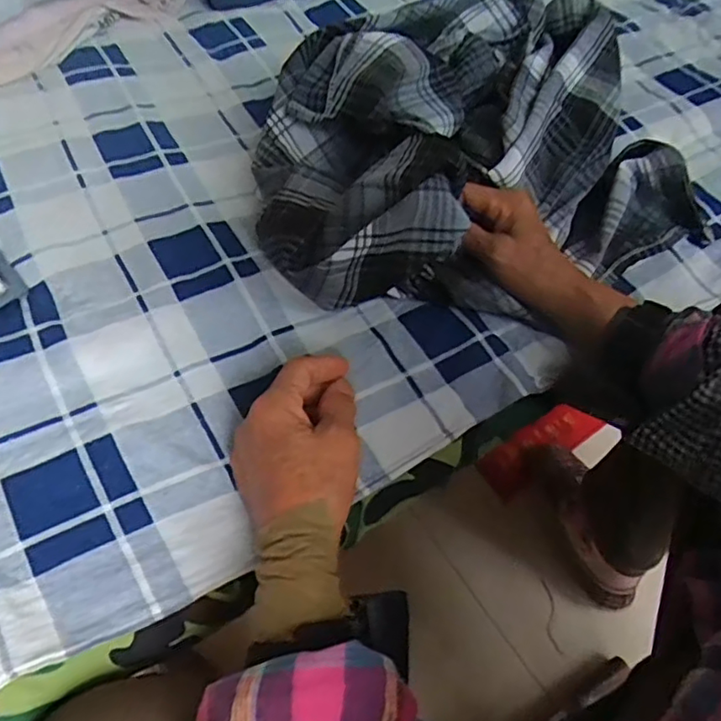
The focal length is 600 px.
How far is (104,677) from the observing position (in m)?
0.336

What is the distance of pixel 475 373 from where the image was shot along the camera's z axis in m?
0.462

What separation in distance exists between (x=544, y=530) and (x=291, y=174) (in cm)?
67.4

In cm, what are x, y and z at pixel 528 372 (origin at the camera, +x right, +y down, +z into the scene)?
(13.4, 1.0, 46.9)

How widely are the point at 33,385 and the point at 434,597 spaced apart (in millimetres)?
618

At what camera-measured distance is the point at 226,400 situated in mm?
428

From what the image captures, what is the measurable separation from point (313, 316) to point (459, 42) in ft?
1.149

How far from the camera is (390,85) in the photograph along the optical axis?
1.672 ft

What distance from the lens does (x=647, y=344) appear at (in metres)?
0.441

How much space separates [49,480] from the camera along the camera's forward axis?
38.1 centimetres

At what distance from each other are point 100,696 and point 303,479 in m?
0.152

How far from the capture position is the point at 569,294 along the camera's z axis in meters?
0.458

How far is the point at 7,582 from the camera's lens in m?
0.342

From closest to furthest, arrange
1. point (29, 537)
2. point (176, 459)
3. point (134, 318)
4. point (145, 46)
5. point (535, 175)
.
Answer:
1. point (29, 537)
2. point (176, 459)
3. point (134, 318)
4. point (535, 175)
5. point (145, 46)

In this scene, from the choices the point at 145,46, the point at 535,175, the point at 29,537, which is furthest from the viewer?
the point at 145,46

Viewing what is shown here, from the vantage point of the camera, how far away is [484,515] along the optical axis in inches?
35.72

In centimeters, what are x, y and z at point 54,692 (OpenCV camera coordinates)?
(-16.3, 17.6, 32.8)

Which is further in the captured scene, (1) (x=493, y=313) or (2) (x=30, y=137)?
(2) (x=30, y=137)

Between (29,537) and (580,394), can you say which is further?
(580,394)

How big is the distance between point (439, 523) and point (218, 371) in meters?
0.563

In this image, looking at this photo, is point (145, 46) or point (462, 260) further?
point (145, 46)

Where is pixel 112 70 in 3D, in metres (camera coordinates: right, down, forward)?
(-0.265, -0.311, 0.644)

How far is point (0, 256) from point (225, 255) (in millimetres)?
172
